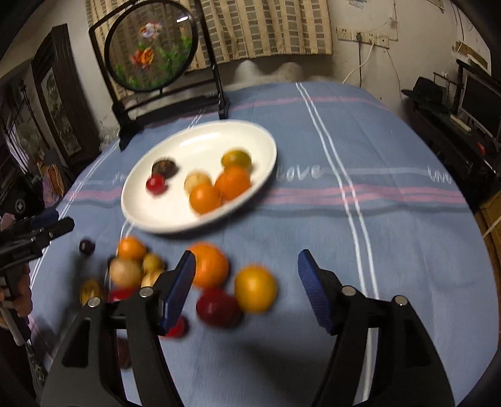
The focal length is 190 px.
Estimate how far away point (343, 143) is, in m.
0.277
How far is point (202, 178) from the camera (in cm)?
23.5
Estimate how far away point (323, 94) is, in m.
0.428
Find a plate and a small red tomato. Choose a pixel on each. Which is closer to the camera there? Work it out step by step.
Plate: at (199, 147), depth ≈ 34.7 cm
Small red tomato: at (155, 184), depth ≈ 26.8 cm
Comparison: 26.8 < 34.7
Closer: small red tomato
